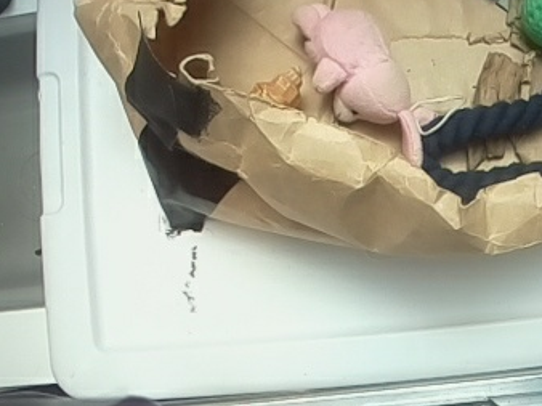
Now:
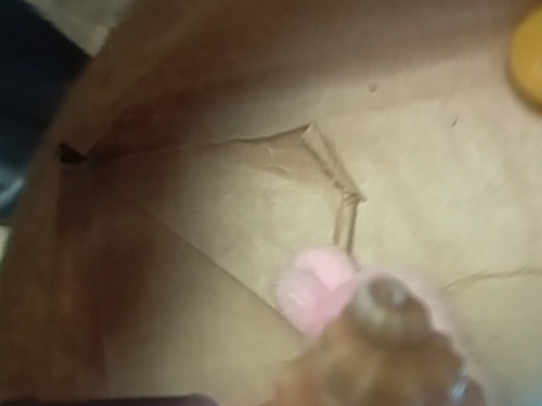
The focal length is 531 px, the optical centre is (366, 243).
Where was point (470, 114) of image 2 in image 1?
out of view
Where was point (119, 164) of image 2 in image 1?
out of view
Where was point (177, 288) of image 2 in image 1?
[227, 29]
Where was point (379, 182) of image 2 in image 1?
out of view
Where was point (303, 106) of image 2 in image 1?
out of view
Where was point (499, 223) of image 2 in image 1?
[416, 8]
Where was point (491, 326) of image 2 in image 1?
[408, 63]
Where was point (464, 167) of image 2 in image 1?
out of view
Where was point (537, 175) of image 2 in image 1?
out of view
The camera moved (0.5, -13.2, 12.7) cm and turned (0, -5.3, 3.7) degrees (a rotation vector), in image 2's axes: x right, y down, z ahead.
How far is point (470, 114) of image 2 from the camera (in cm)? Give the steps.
Same point in image 1: out of view, so can't triangulate
Depth ≈ 17.4 cm
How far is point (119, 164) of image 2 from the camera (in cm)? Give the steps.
Same point in image 1: out of view, so can't triangulate
Depth ≈ 17.9 cm
